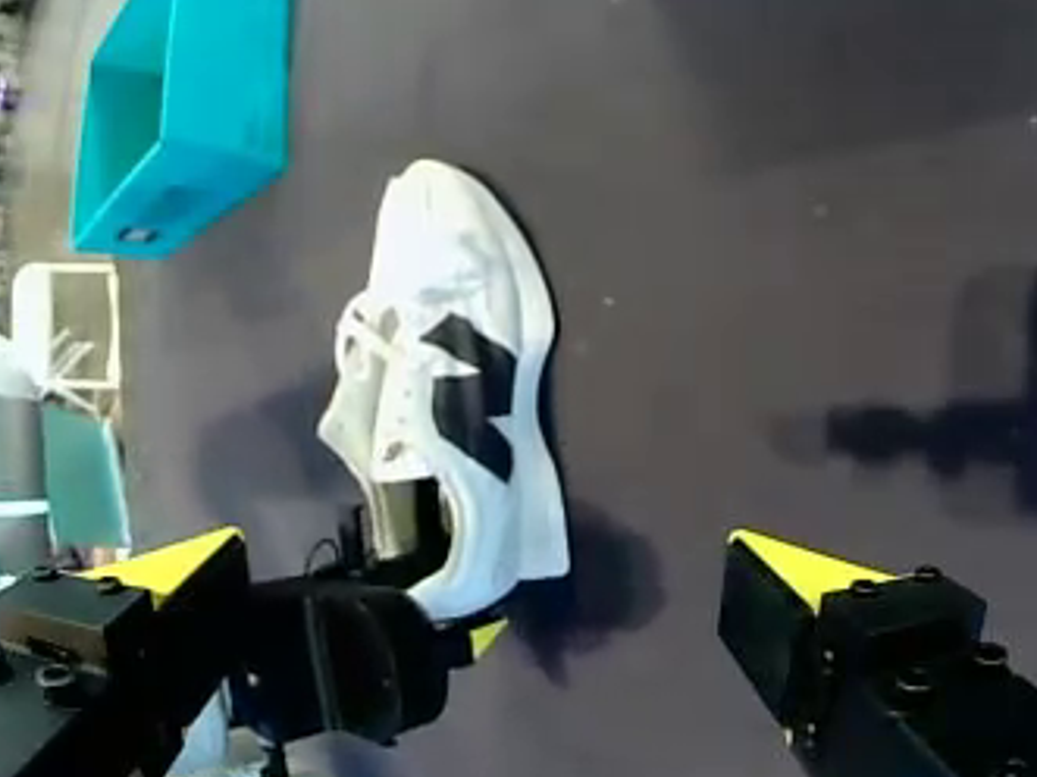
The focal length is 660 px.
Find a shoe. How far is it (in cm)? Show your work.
Location: (440, 346)
Edges: (334, 397), (540, 384)
Size in pixels = √((540 − 334)² + (397 − 384)²) = 206 px
Physical size ≈ 12.4 cm
Depth = focal length × physical size / size in pixels = 660 × 12.4 / 206 = 39.7 cm
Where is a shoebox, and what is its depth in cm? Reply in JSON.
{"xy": [183, 95], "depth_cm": 54.5}
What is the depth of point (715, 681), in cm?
31.7
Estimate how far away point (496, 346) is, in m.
0.379
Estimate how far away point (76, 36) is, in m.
4.803
